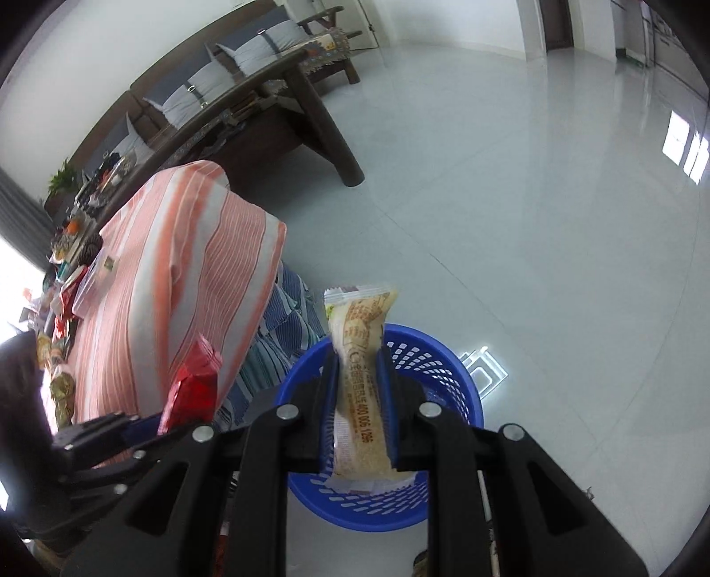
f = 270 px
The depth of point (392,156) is 35 in.
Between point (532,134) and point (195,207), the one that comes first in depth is point (195,207).
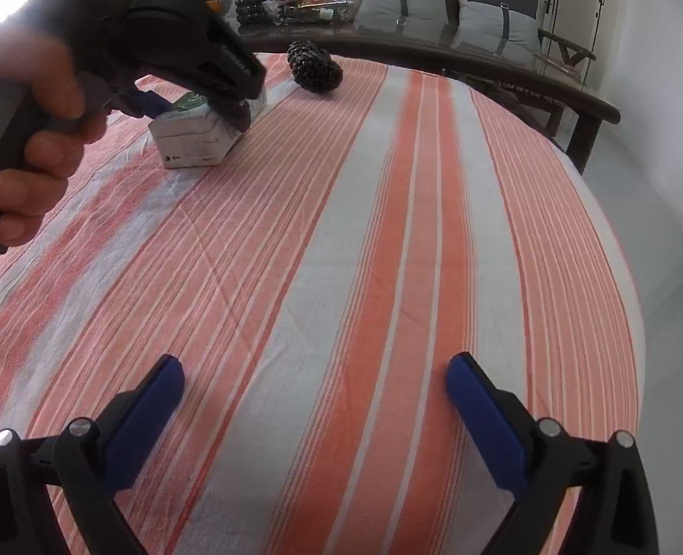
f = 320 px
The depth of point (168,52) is 4 in.
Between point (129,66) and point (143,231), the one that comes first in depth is point (129,66).
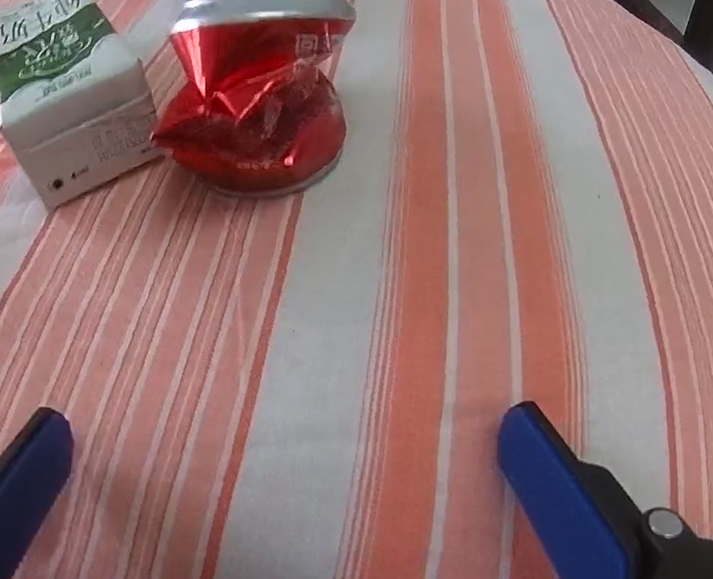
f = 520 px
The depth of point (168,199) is 6 in.
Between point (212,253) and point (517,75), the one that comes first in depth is point (212,253).
